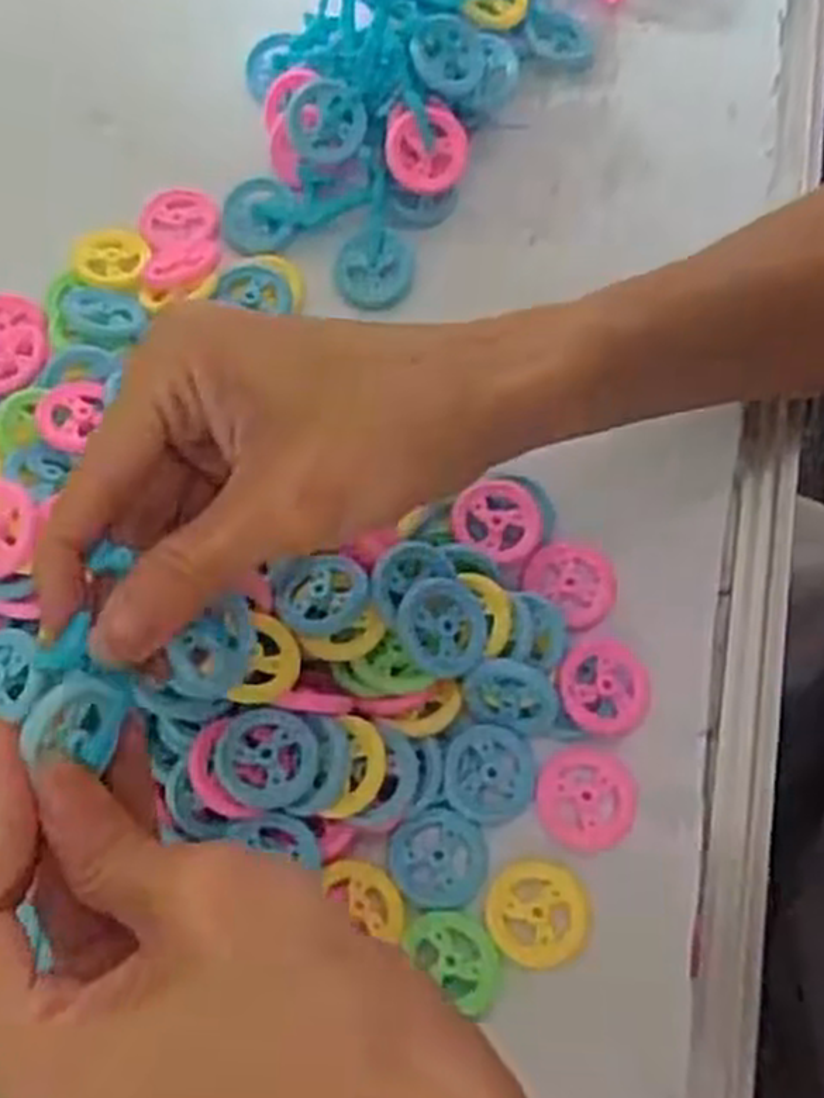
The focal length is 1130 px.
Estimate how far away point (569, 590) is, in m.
0.365
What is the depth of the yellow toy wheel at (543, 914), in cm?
33.0
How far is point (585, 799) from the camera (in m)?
0.341
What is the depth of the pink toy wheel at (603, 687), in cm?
35.1
